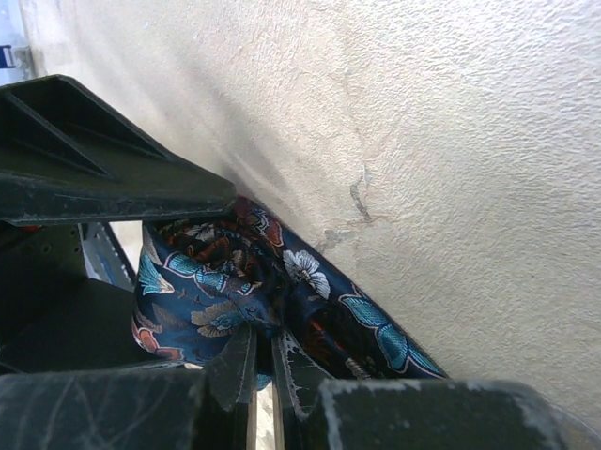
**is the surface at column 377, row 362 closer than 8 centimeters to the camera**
no

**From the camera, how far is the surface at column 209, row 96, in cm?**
It's roughly 17.0 centimeters from the lens.

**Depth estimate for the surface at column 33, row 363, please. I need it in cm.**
Its depth is about 14.9 centimeters.

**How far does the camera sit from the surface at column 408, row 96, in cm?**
9.8 centimeters, roughly.

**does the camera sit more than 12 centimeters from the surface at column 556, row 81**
no

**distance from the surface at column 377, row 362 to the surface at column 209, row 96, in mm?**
Around 123 millimeters.

